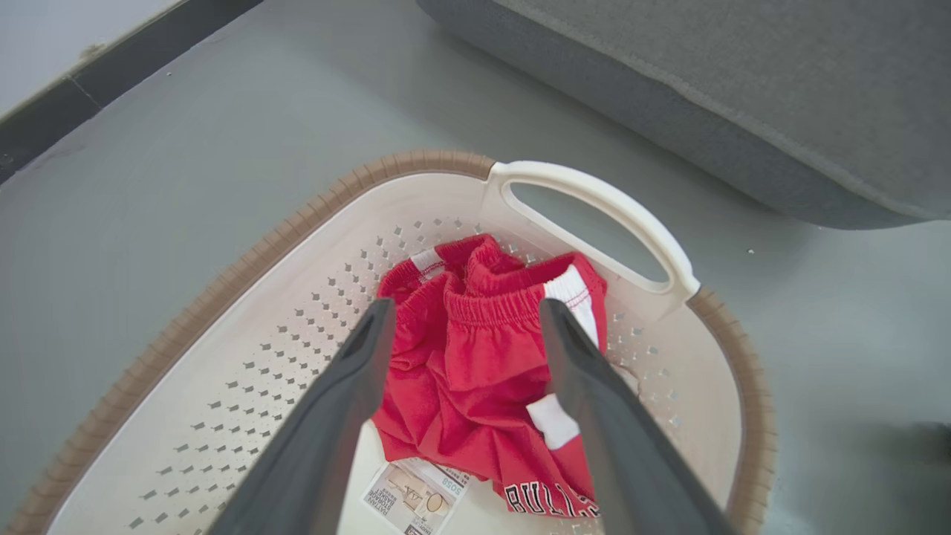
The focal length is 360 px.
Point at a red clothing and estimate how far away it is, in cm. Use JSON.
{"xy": [476, 371], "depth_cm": 20.5}
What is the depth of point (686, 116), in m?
0.292
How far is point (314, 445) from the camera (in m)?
0.062
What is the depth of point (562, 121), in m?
0.414
